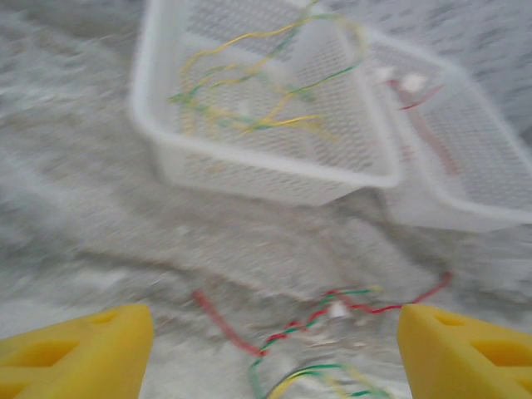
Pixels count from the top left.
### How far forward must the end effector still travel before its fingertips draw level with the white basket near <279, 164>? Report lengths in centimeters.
18.3

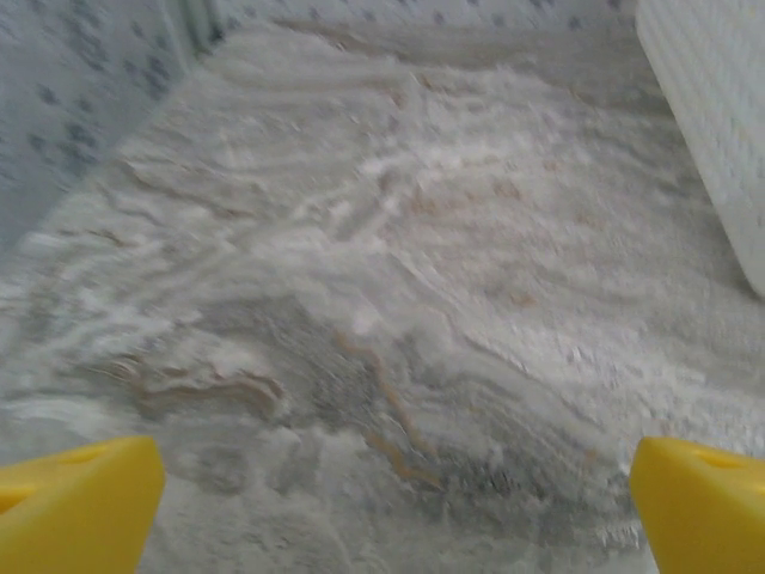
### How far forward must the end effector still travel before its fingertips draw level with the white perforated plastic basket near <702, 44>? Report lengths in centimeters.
17.8

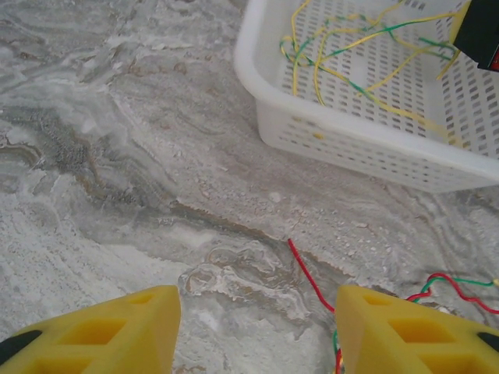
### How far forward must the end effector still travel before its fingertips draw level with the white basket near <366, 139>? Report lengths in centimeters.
12.1

